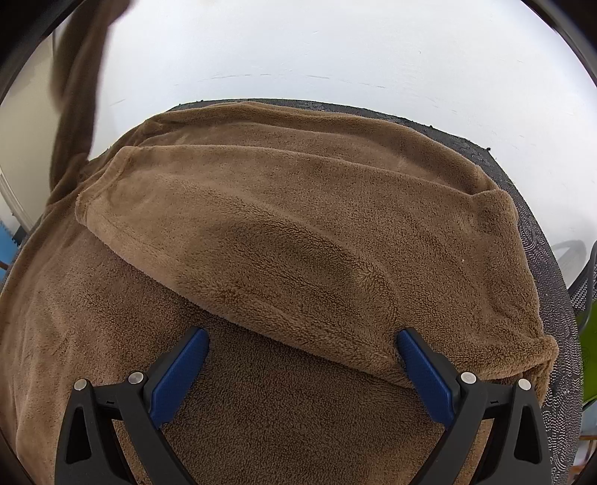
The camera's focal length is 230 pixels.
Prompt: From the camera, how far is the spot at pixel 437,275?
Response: 12.4 centimeters

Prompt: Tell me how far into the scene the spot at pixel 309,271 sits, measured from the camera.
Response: 12.1 centimeters

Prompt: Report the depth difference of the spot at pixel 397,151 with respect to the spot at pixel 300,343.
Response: 10.4 centimeters

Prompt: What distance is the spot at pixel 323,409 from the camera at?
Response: 9.0 centimeters

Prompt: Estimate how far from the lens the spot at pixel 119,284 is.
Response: 12.3 centimeters

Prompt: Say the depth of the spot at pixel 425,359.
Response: 7.8 centimeters

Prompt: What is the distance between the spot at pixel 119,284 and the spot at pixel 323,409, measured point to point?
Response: 15.4 centimeters

